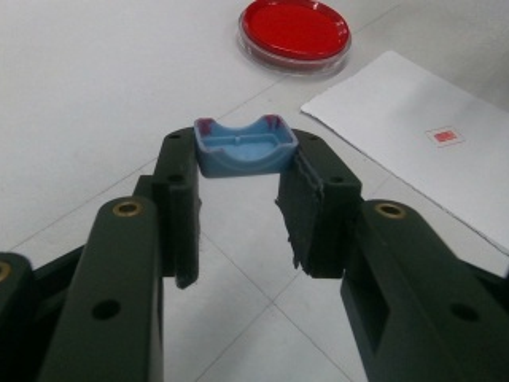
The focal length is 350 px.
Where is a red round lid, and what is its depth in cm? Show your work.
Pixel: (295, 27)
Edge pixels: (242, 30), (347, 30)
Apparent size = 347 − 242 = 105 px
Actual size ≈ 7.6 cm
Distance = focal length × actual size ÷ apparent size = 350 × 7.6 ÷ 105 = 25.3 cm
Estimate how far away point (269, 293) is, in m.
0.15
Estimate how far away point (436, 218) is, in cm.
17.6
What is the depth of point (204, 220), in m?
0.17
